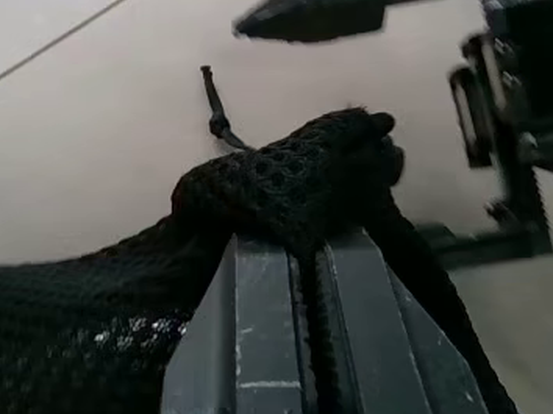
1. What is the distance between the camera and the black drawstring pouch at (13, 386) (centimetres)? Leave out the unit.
10.9
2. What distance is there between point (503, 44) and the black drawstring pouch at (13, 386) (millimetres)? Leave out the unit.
135
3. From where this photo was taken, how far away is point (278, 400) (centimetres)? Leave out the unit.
6.2
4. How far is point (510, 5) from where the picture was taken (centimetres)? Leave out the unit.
15.2
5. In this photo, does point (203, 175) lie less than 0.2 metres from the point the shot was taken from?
yes
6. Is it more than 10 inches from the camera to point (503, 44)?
no
